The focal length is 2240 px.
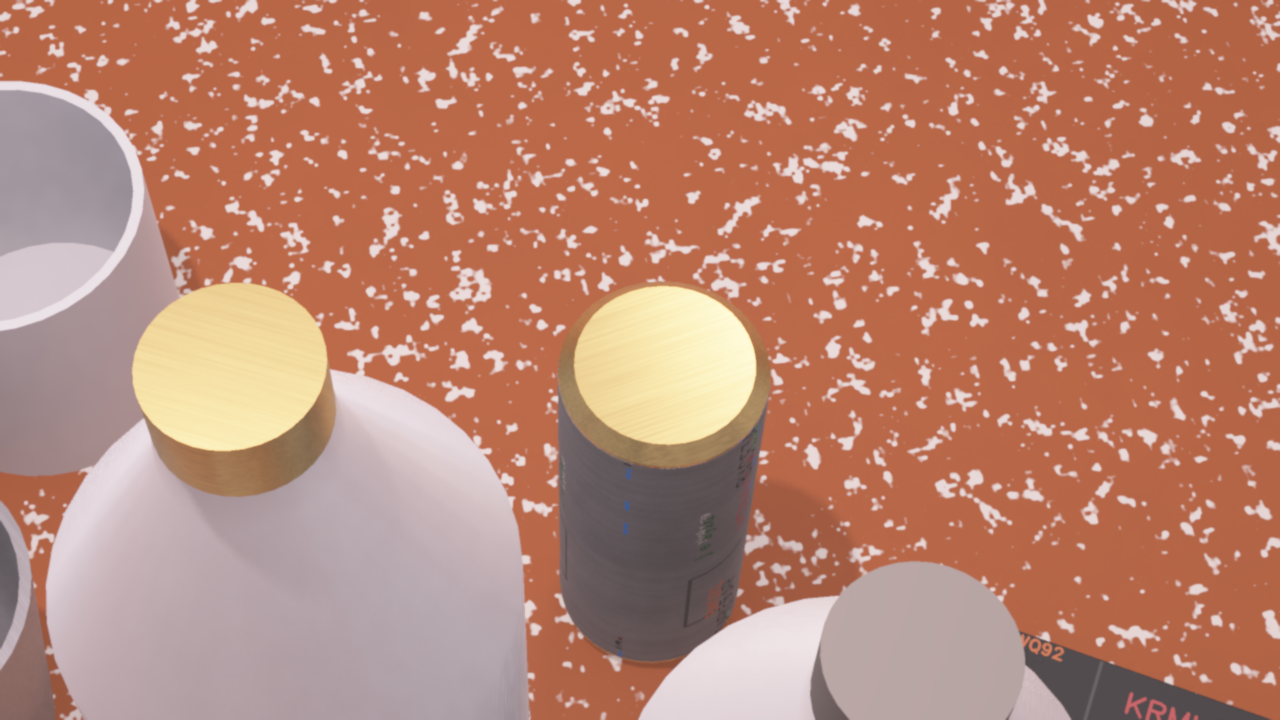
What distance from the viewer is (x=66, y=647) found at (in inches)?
15.82

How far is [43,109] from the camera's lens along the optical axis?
656mm

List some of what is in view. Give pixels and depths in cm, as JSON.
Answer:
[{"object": "can", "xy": [657, 466], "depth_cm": 54.4}]

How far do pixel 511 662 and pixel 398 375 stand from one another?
29.3 cm

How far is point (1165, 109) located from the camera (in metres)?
0.763

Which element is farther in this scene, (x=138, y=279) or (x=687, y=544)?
(x=138, y=279)

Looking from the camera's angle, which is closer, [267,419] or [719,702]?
[267,419]

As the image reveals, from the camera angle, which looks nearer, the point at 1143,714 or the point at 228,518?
the point at 228,518

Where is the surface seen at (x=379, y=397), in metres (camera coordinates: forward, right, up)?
(0.401, -0.047, -0.007)

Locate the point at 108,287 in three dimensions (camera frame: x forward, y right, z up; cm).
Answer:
(62.2, -14.8, 2.0)

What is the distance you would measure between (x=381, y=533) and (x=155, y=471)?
0.039 meters

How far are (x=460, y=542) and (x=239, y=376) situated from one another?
6.7 cm

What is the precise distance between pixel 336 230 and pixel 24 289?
0.100 metres

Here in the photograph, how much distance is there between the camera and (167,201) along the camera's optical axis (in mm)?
733

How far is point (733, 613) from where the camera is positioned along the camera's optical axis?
66.6 centimetres

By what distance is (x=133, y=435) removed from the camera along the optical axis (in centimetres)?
39.2

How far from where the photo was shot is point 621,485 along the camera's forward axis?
21.95 inches

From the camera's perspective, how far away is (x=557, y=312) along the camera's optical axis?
2.350 ft
